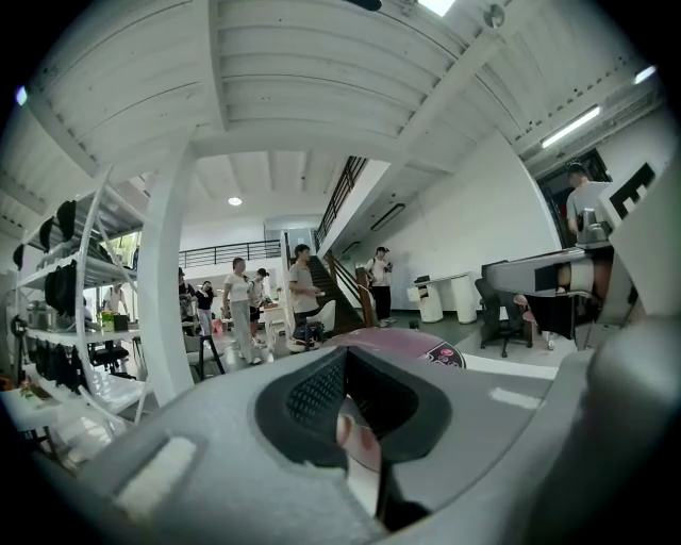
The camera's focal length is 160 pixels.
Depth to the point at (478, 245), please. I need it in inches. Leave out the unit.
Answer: 80.5
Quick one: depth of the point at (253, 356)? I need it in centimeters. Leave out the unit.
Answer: 225.4
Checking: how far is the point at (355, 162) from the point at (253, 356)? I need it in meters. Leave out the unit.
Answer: 4.136
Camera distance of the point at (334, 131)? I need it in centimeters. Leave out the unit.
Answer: 136.4
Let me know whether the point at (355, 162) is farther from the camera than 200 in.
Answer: nope
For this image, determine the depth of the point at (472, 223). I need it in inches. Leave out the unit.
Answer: 81.8
